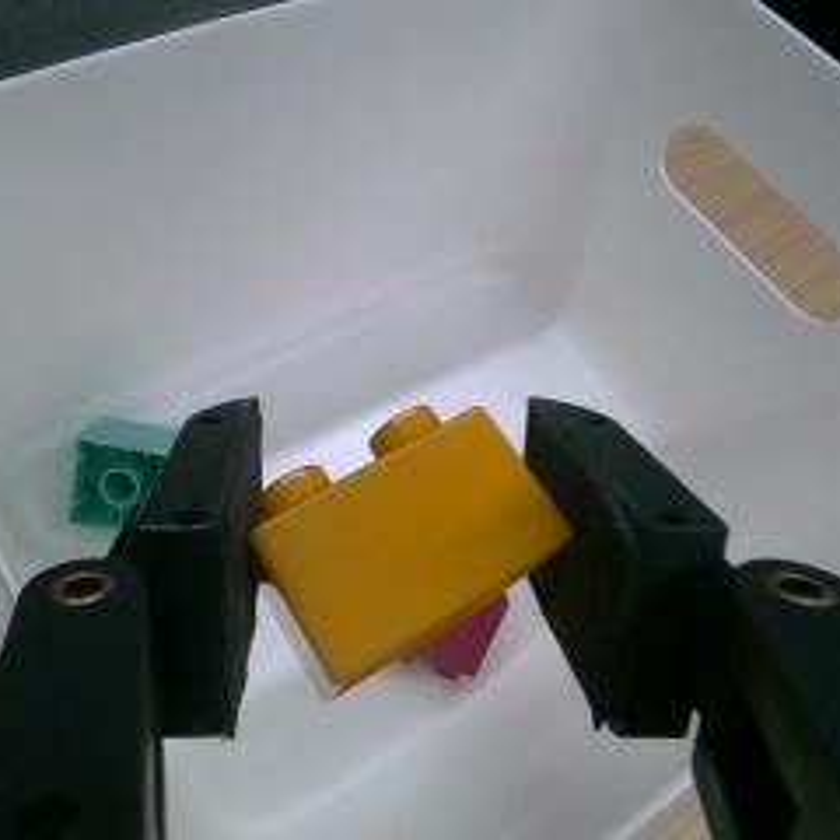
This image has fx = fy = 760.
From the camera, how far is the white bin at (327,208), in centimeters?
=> 26cm
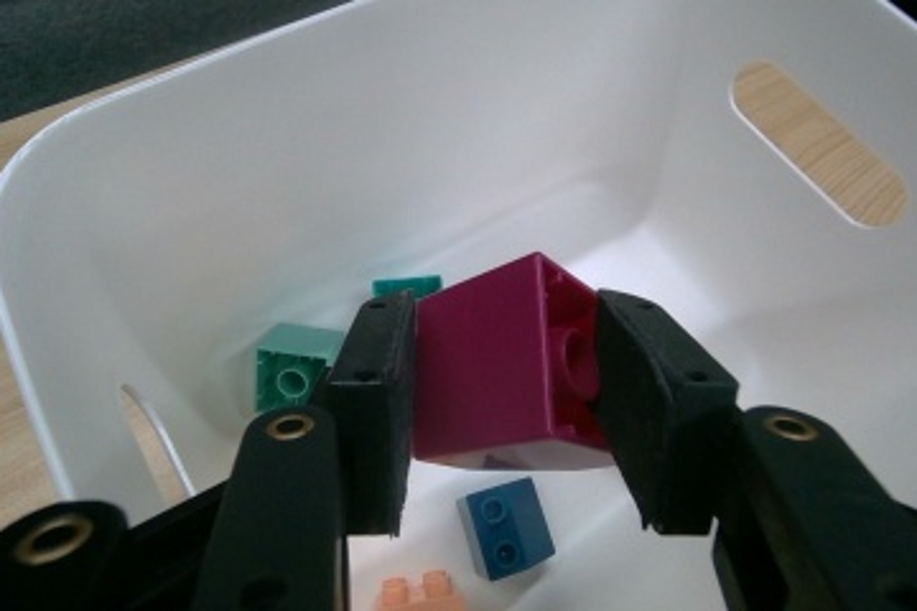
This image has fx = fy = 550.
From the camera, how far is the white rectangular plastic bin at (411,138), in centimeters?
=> 21cm
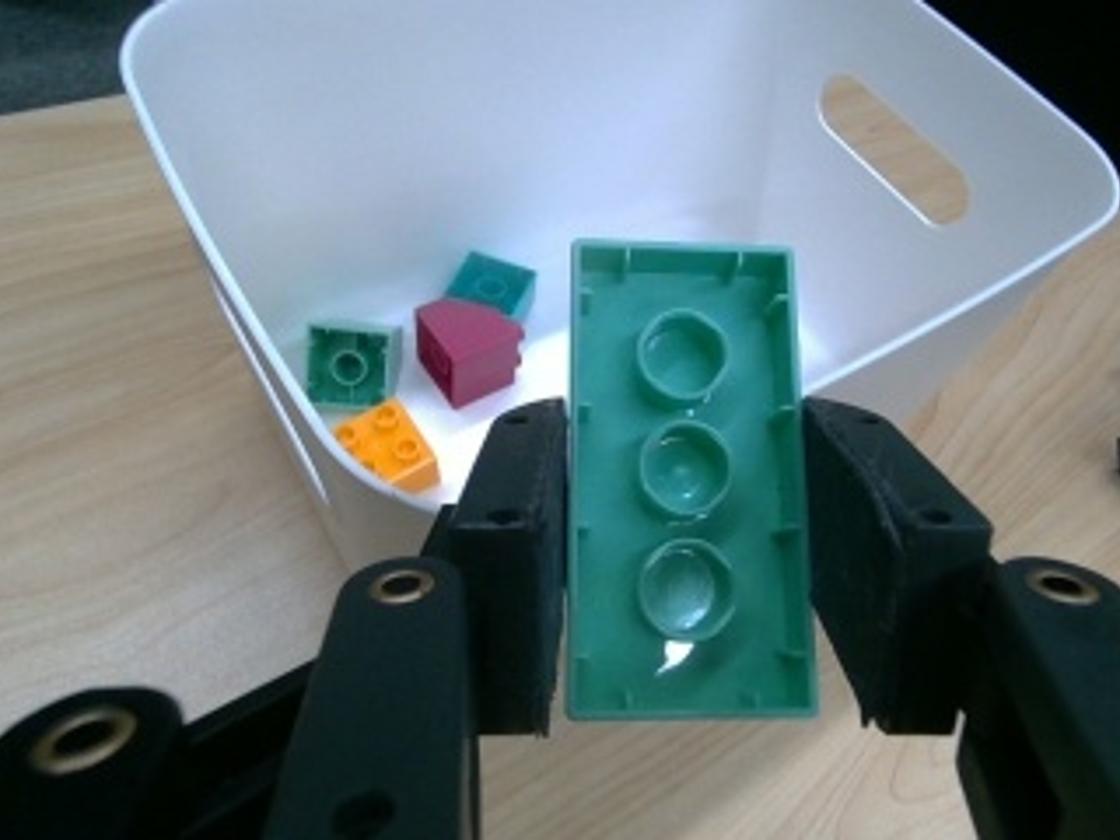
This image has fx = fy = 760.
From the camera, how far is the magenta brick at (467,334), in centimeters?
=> 29cm
